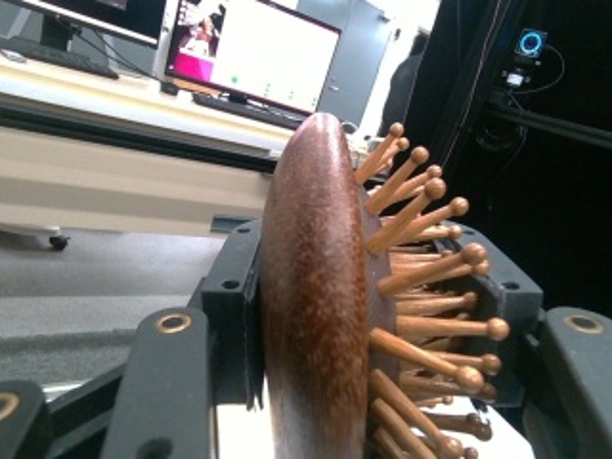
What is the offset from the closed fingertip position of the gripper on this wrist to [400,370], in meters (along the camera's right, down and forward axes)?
(0.009, 0.021, -0.029)

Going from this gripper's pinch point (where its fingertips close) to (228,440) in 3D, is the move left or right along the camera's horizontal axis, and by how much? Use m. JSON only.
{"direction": "left", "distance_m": 0.078}

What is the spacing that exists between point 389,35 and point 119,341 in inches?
182.71

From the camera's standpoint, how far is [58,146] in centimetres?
110.6

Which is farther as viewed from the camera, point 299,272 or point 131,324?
point 131,324

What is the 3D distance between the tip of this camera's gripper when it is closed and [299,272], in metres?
0.045

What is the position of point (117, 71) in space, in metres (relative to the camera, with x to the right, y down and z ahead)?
(-0.671, -0.563, 1.480)

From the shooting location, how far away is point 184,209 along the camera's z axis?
53.74 inches

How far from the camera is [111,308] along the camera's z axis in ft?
4.690

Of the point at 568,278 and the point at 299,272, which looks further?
the point at 568,278

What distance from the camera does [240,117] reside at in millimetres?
1444

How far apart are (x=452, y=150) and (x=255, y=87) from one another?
78.6 centimetres

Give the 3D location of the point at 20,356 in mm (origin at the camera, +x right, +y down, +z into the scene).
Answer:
(-790, 352, 1146)

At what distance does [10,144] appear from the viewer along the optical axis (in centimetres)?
105.5

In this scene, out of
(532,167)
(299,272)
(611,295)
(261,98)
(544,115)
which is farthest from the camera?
(261,98)

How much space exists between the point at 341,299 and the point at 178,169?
129.5 cm

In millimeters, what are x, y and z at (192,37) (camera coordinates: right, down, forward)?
(-399, -674, 1455)

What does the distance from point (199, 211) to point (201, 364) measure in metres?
1.376

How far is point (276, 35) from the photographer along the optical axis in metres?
1.551

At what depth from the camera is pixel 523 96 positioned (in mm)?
1259

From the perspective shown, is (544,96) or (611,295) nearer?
(611,295)

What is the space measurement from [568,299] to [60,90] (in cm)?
146.0

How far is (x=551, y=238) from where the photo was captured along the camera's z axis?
1216mm

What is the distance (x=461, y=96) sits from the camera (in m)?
1.249

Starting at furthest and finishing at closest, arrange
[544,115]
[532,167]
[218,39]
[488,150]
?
[218,39] > [488,150] > [532,167] > [544,115]

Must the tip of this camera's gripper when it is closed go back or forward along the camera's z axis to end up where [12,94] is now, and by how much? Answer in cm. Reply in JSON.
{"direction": "forward", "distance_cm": 85.2}

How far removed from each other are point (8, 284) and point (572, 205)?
1.770 metres
